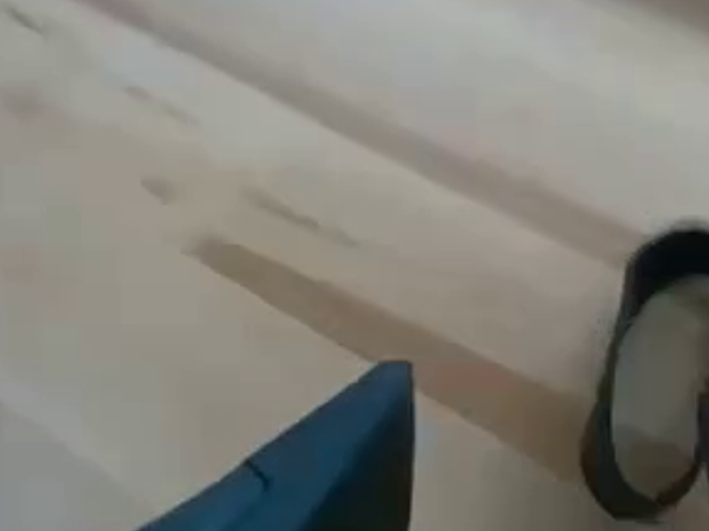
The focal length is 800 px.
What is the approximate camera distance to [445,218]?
0.18 m

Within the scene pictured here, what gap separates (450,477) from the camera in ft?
0.49

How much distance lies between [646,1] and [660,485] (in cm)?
12.8

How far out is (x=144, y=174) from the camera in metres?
0.20

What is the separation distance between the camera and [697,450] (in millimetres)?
143

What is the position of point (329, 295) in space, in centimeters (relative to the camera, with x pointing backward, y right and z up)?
(-17.4, -0.4, -0.6)

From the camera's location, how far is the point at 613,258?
0.17 meters

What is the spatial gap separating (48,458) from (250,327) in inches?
1.76

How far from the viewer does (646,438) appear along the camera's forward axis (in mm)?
148

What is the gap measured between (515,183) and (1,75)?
5.28 inches

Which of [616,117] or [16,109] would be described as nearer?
[616,117]

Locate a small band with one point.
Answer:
(668, 371)

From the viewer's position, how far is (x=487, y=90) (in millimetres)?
196

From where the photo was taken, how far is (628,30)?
0.653 feet

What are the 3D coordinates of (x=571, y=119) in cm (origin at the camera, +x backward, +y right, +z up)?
(-18.8, 5.3, 3.5)

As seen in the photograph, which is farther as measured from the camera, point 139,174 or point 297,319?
point 139,174

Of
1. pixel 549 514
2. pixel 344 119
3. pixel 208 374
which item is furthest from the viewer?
pixel 344 119

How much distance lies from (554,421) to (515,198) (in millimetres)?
53
